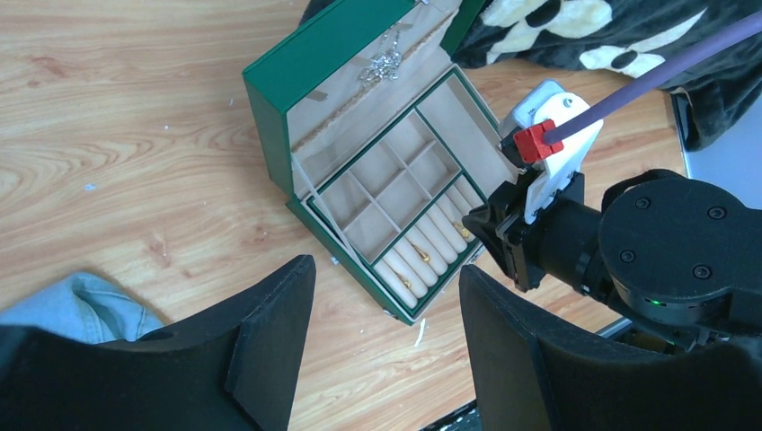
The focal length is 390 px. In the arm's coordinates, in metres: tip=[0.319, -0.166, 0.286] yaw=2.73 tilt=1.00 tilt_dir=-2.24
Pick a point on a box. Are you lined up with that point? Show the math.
Box: pixel (387, 162)
Going straight down, the gripper lands at: (290, 255)
Gap right in the image ≈ 0.088 m
Gap up in the image ≈ 0.096 m
Image right, in the arm's axes = (cos(yaw), sin(yaw)) = (cos(2.73), sin(2.73)) = (-0.916, 0.400)
Image up, in the arm's axes = (-sin(yaw), cos(yaw)) = (-0.400, -0.916)
Move = gap right × image right + gap up × image up = 0.088 × (-0.916, 0.400) + 0.096 × (-0.400, -0.916) = (-0.119, -0.053) m
New position = tip + move = (0.319, -0.166) + (-0.119, -0.053) = (0.200, -0.219) m
Length of the move = √((-0.119)² + (-0.053)²) = 0.130 m
Lined up (within 0.02 m)? 0.130 ≥ 0.02, so no
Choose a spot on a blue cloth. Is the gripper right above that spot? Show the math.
Blue cloth: pixel (80, 309)
Going straight down, the gripper lands at: (290, 255)
Gap right in the image ≈ -0.167 m
Gap up in the image ≈ -0.045 m
Image right, in the arm's axes = (cos(yaw), sin(yaw)) = (cos(2.73), sin(2.73)) = (-0.916, 0.400)
Image up, in the arm's axes = (-sin(yaw), cos(yaw)) = (-0.400, -0.916)
Move = gap right × image right + gap up × image up = -0.167 × (-0.916, 0.400) + (-0.045) × (-0.400, -0.916) = (0.171, -0.026) m
New position = tip + move = (0.319, -0.166) + (0.171, -0.026) = (0.490, -0.192) m
Length of the move = √(0.171² + (-0.026)²) = 0.173 m
Lined up (within 0.02 m)? 0.173 ≥ 0.02, so no
